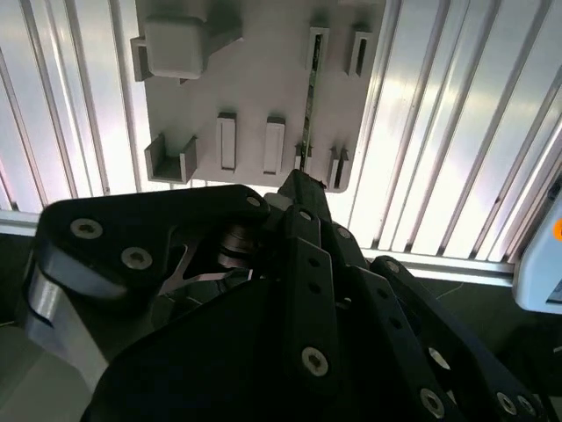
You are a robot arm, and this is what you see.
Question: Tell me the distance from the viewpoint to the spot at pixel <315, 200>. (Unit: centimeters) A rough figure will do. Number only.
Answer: 15

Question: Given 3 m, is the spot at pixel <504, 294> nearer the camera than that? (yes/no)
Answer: Yes

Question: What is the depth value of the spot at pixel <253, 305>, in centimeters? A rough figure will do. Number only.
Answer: 8

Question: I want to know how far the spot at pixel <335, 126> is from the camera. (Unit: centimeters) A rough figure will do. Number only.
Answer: 33

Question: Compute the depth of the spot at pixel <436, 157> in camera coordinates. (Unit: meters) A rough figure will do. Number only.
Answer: 0.35

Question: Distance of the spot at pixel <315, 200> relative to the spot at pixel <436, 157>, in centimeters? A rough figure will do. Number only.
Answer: 25

